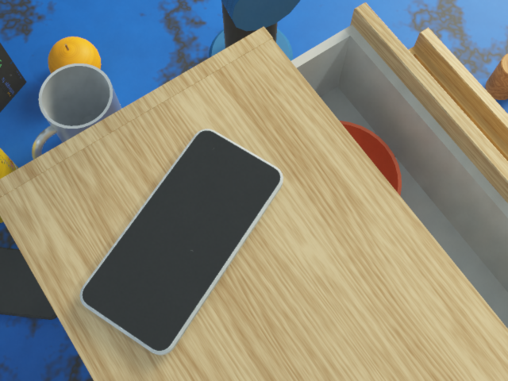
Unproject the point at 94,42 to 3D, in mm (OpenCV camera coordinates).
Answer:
(-201, -187, 791)

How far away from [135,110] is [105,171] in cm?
5.2

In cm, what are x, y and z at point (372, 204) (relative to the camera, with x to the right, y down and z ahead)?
(8.4, 1.0, 44.1)

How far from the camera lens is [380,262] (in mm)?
426

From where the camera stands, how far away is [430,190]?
56.1 centimetres

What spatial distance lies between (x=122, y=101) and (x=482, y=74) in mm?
445

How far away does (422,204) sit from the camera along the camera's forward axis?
1.865 ft

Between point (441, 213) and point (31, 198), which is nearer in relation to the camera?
point (31, 198)

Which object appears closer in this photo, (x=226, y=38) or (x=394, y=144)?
(x=394, y=144)

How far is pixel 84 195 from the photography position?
1.454 feet

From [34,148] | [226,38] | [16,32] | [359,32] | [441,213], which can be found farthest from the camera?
[16,32]

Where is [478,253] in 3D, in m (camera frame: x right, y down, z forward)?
(0.197, 0.055, 0.548)

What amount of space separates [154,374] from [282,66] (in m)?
0.24

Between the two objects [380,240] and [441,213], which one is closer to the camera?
[380,240]

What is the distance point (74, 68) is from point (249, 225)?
0.33 meters

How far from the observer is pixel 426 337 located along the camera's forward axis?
0.41 m

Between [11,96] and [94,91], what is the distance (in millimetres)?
128

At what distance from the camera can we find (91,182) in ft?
1.47

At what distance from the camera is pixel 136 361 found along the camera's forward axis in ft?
1.32

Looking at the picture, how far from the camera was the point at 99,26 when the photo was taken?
0.80 meters

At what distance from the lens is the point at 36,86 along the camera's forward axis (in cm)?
76.9

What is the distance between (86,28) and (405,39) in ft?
1.33

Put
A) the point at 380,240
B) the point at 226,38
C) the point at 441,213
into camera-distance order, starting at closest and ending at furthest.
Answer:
the point at 380,240 → the point at 441,213 → the point at 226,38
